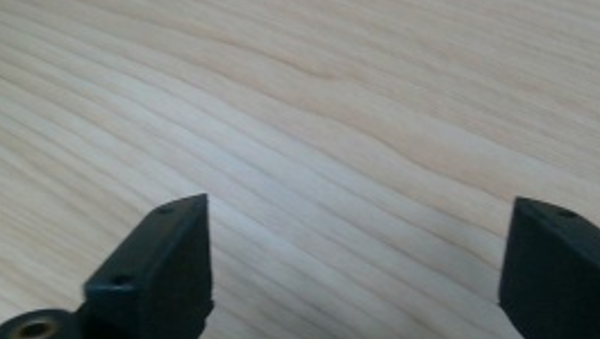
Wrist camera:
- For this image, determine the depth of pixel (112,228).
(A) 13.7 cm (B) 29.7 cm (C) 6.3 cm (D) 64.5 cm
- A
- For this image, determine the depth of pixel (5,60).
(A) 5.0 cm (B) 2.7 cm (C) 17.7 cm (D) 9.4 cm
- C
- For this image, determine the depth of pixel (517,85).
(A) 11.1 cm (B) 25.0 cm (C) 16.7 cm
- C
